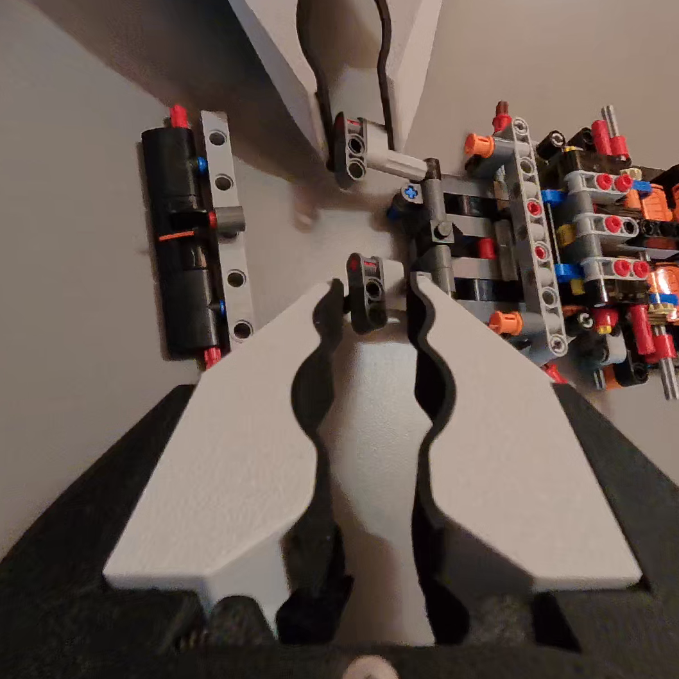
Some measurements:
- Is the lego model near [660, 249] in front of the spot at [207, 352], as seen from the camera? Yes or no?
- no
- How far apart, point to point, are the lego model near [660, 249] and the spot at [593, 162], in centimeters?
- 4.2 cm
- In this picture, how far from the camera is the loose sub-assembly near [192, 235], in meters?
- 0.158 m
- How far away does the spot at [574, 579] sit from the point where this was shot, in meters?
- 0.062 m
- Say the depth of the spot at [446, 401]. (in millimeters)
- 92 mm
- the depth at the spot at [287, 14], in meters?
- 0.146 m
